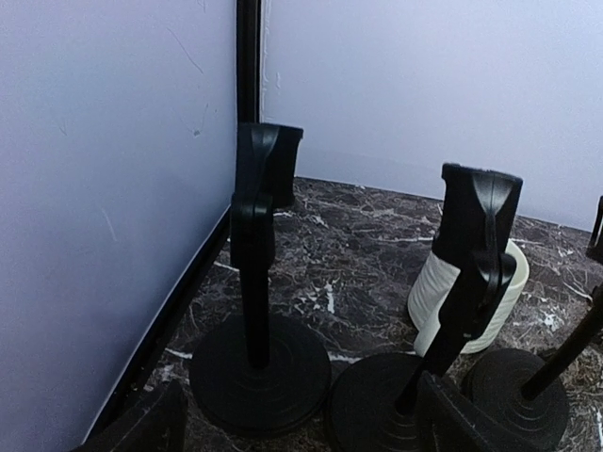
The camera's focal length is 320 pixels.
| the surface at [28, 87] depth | 0.135 m |
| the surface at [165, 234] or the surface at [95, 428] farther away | the surface at [165, 234] |
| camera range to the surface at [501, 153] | 0.452 m |
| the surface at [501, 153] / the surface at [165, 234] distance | 0.518 m |
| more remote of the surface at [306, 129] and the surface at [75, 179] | the surface at [306, 129] |
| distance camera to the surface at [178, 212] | 0.359 m |
